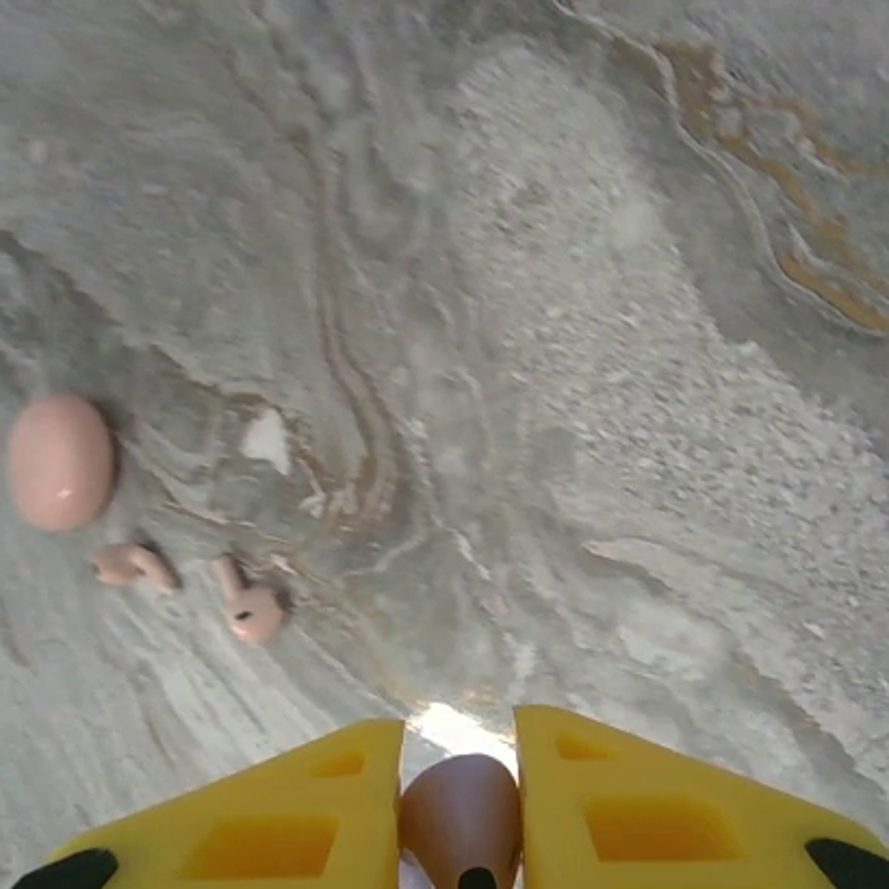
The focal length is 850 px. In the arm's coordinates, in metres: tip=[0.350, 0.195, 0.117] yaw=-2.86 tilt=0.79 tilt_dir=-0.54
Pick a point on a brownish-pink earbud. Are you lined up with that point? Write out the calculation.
Brownish-pink earbud: at (462, 833)
Spot straight below the gripper: (459, 752)
Error right in the picture ≈ 0.006 m
Error up in the picture ≈ -0.006 m
Picture right, in the arm's axes = (cos(yaw), sin(yaw)) = (cos(-2.86), sin(-2.86)) = (-0.961, -0.278)
Picture up, in the arm's axes = (-sin(yaw), cos(yaw)) = (0.278, -0.961)
Move = error right × picture right + error up × picture up = 0.006 × (-0.961, -0.278) + (-0.006) × (0.278, -0.961) = (-0.007, 0.004) m
Goal = tip + move = (0.350, 0.195) + (-0.007, 0.004) = (0.343, 0.199) m
Distance to move = √((-0.007)² + 0.004²) = 0.008 m
Lined up (within 0.02 m)? 0.008 < 0.02, so yes
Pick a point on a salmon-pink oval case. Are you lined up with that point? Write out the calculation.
Salmon-pink oval case: at (59, 460)
Spot straight below the gripper: (459, 752)
Error right in the picture ≈ -0.218 m
Error up in the picture ≈ 0.044 m
Picture right, in the arm's axes = (cos(yaw), sin(yaw)) = (cos(-2.86), sin(-2.86)) = (-0.961, -0.278)
Picture up, in the arm's axes = (-sin(yaw), cos(yaw)) = (0.278, -0.961)
Move = error right × picture right + error up × picture up = -0.218 × (-0.961, -0.278) + 0.044 × (0.278, -0.961) = (0.222, 0.018) m
Goal = tip + move = (0.350, 0.195) + (0.222, 0.018) = (0.572, 0.213) m
Distance to move = √(0.222² + 0.018²) = 0.223 m
Lined up (within 0.02 m)? 0.223 ≥ 0.02, so no
